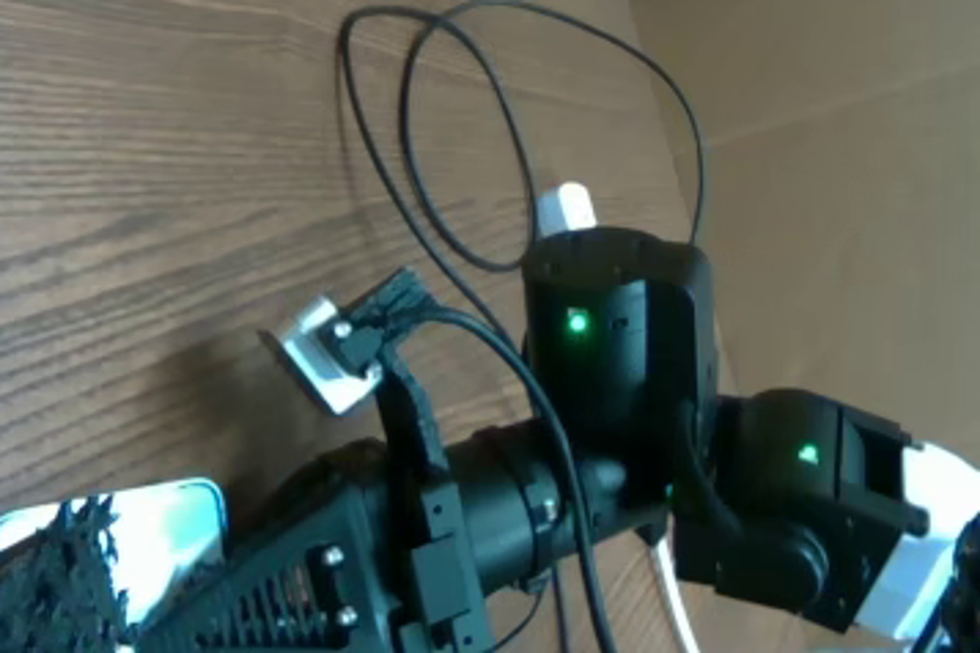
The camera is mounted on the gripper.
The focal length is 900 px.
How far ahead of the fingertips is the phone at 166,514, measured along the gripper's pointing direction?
approximately 173 millimeters
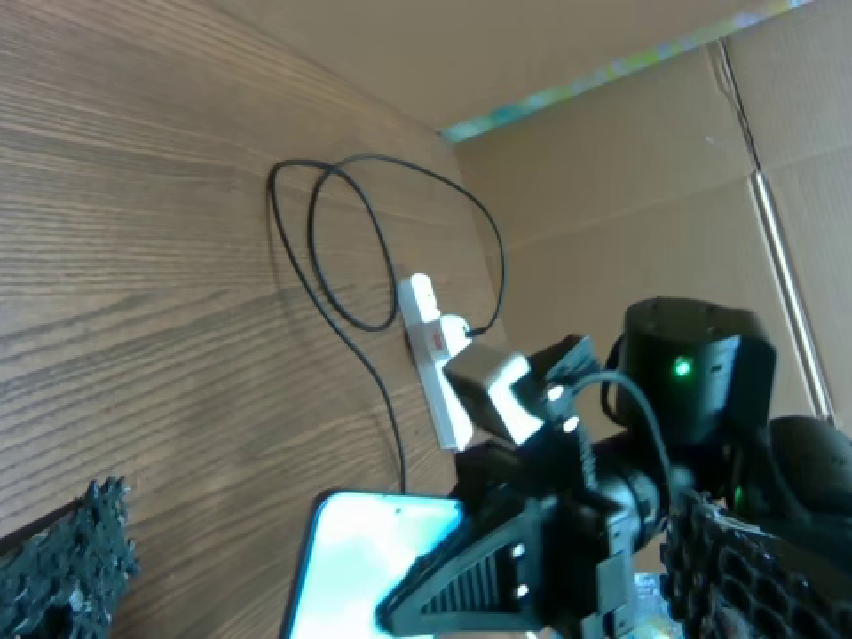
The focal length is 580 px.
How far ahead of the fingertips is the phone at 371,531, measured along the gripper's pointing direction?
approximately 105 millimeters
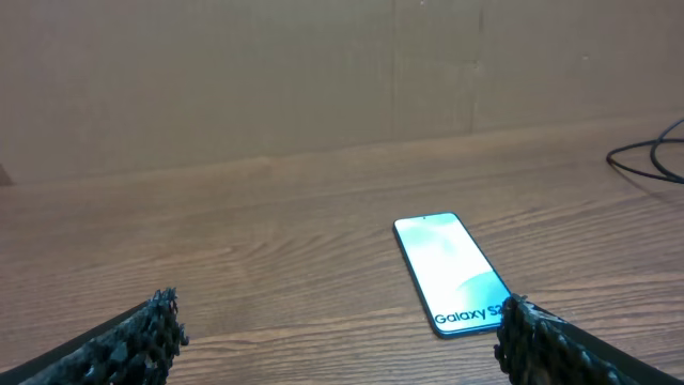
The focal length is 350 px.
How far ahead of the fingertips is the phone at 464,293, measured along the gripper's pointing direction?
approximately 164 millimeters
